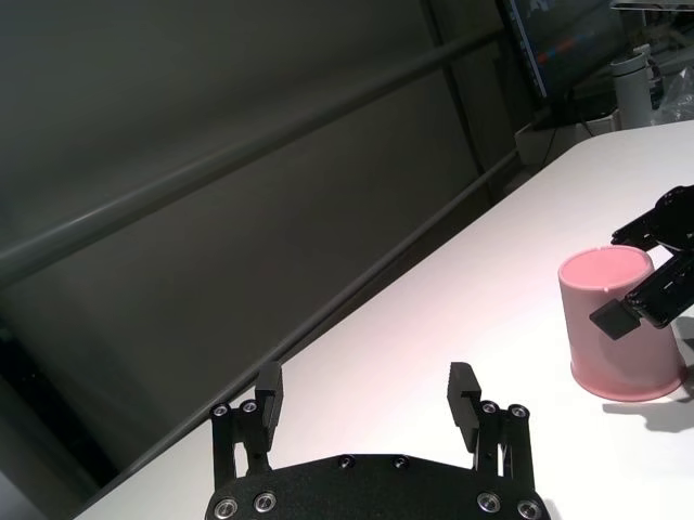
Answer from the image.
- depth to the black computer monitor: 1028 millimeters
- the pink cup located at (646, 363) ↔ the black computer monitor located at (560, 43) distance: 1031 millimeters
